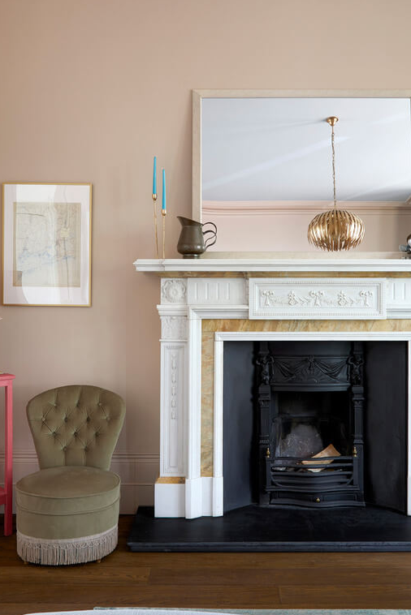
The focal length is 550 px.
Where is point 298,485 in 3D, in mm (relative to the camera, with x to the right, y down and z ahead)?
(543, 1035, 3224)

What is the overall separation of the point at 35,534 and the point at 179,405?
3.13ft

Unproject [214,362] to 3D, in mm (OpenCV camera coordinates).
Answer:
(49, 308, 3123)

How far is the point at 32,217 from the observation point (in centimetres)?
331

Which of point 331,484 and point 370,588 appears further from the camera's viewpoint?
point 331,484

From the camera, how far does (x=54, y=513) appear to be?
2619 mm

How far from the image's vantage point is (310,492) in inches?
126

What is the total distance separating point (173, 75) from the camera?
3.25 meters

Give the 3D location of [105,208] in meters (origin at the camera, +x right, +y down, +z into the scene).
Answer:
(-0.60, -0.59, 3.29)

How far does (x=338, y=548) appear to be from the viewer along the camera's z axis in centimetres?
277

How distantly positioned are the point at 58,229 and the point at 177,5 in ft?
4.98

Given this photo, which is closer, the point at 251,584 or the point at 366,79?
the point at 251,584

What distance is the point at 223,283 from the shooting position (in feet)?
10.1

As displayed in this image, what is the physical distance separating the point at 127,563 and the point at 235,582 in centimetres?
55

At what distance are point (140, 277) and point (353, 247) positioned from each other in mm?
1276

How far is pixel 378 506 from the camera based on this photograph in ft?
10.5

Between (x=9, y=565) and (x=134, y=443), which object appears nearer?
(x=9, y=565)

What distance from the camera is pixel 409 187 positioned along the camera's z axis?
3.21m

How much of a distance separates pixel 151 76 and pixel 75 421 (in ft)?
6.77

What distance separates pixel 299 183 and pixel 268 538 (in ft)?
6.34

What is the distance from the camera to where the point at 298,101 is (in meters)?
3.19
